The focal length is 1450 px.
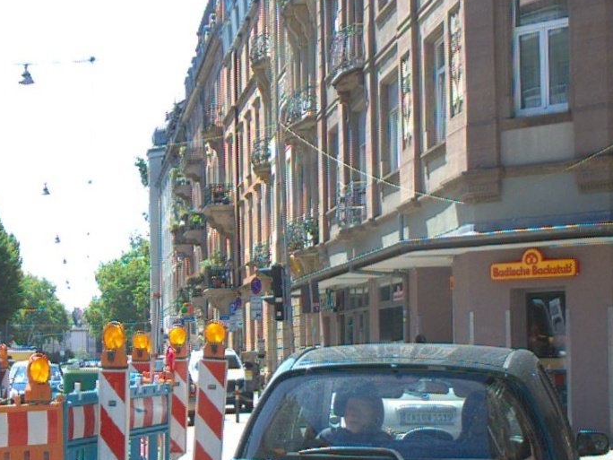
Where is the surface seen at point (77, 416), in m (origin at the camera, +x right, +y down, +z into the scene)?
(-1.87, 1.45, 11.69)

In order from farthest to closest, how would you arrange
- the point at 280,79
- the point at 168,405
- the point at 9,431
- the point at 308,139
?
the point at 280,79
the point at 308,139
the point at 168,405
the point at 9,431

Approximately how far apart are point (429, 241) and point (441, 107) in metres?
5.08

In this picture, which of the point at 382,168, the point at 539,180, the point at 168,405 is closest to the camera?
the point at 168,405

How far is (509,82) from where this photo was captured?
25343 mm

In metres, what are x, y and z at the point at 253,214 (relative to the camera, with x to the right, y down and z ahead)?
(-2.19, -0.59, 59.43)

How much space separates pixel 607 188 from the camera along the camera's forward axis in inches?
950

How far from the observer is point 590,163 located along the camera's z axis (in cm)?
2411

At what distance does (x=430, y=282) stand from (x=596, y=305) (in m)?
5.74

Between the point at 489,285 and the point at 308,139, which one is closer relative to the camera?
the point at 489,285

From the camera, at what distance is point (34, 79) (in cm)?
3993

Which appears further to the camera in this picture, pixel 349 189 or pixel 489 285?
pixel 349 189

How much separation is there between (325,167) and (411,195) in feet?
37.3

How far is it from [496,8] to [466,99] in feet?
4.94

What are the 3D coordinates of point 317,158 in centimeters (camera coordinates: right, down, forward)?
(29, -200, 4317)

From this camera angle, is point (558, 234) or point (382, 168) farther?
point (382, 168)

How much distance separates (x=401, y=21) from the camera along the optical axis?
30.6 meters

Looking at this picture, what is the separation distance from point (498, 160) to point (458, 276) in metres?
2.14

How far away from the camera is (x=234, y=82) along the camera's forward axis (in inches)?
2498

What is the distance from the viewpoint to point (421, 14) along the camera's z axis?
29.4m

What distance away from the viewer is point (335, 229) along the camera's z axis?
1556 inches

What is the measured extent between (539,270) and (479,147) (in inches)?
92.7

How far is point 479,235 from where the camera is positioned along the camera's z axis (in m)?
24.0
